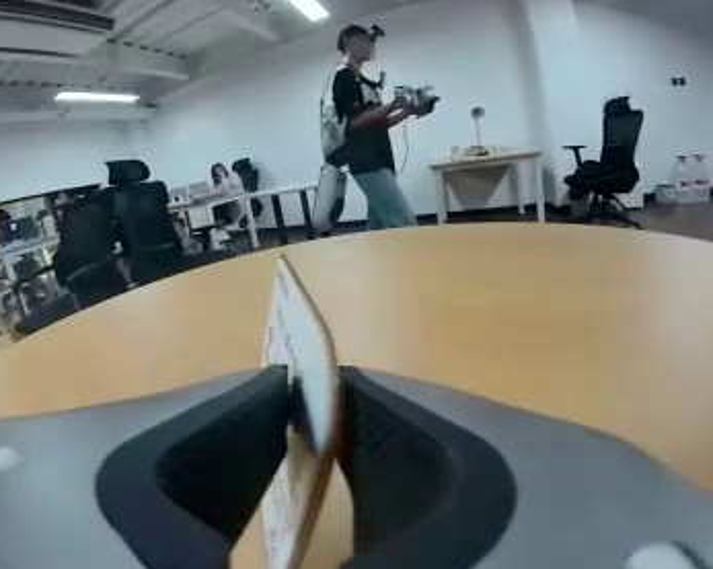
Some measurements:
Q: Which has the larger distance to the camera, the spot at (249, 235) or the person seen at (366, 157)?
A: the spot at (249, 235)
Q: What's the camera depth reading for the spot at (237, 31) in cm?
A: approximately 321 cm
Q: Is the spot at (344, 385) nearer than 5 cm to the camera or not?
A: no
